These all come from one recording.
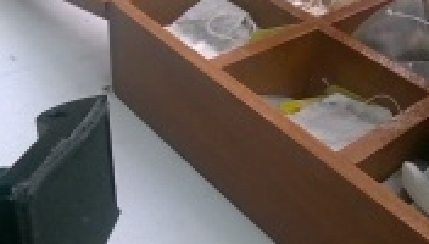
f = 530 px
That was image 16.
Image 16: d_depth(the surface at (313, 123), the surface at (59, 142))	11.5 cm
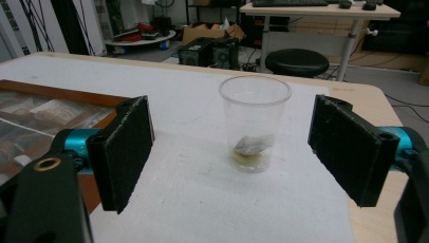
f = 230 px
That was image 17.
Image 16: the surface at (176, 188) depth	22.0 cm
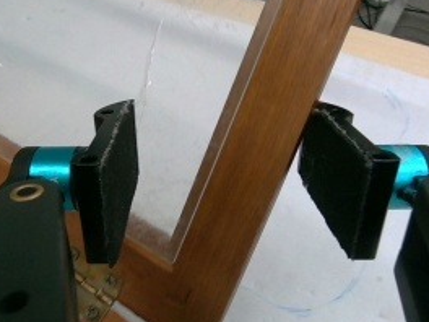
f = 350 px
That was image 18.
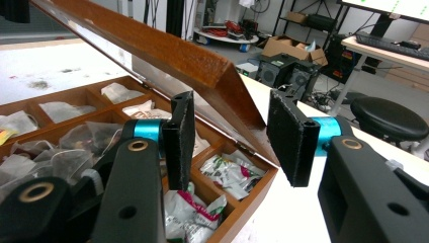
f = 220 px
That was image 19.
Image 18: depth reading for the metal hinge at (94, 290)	10.7 cm
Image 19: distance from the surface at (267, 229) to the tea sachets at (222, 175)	7.9 cm
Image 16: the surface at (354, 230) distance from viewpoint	16.3 cm
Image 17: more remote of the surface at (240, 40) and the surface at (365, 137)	the surface at (240, 40)
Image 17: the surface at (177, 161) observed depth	27.5 cm
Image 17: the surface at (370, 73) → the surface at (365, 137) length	251.6 cm
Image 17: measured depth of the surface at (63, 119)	27.3 cm
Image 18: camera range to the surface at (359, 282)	16.5 cm
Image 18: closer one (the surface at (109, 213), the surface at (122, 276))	the surface at (109, 213)
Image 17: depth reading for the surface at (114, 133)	7.7 cm
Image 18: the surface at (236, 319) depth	15.3 cm
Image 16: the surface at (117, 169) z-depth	22.6 cm
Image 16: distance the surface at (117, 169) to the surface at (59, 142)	14.6 cm
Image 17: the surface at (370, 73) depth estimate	212.5 cm
